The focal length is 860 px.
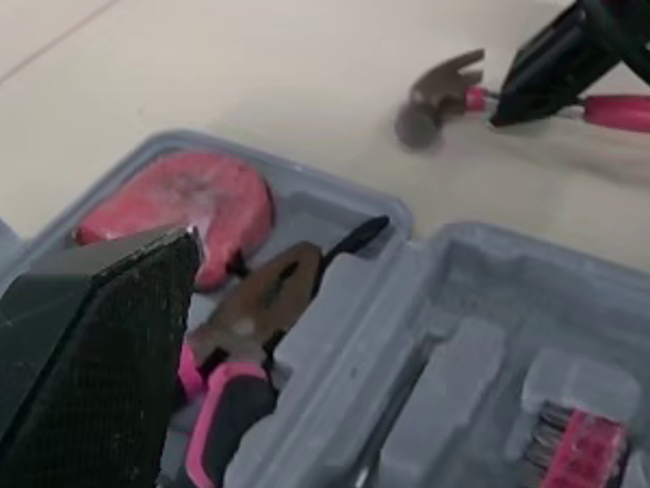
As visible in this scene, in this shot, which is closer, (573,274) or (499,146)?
(573,274)

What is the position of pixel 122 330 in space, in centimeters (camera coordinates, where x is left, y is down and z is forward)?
(1.8, 0.8, 8.1)

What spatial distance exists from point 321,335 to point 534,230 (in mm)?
104

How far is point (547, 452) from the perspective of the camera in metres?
0.252

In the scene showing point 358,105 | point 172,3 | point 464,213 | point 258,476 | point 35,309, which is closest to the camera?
point 35,309

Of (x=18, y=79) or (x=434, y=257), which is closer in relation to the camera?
(x=434, y=257)

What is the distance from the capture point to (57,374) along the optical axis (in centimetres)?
6.8

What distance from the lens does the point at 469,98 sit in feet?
1.254

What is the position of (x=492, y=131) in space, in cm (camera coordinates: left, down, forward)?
(-7.6, -5.2, 38.0)

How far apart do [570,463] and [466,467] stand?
0.031m

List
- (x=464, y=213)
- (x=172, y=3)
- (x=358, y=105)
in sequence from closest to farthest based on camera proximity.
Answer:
1. (x=464, y=213)
2. (x=358, y=105)
3. (x=172, y=3)

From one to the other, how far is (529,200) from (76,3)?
27.9cm

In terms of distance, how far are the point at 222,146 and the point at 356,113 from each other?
7.3cm

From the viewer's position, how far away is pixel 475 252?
0.308 metres

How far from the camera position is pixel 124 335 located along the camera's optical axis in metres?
0.081

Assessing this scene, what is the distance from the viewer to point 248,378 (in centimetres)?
27.3

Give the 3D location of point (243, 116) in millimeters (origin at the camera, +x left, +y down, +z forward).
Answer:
(37, -59, 394)

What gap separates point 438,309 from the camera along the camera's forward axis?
294 mm

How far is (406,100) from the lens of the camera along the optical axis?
39.8cm

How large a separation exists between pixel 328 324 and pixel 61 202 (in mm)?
134

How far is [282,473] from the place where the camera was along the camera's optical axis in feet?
0.815

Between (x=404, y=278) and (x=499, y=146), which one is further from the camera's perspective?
(x=499, y=146)

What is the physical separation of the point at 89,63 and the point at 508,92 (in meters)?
0.208
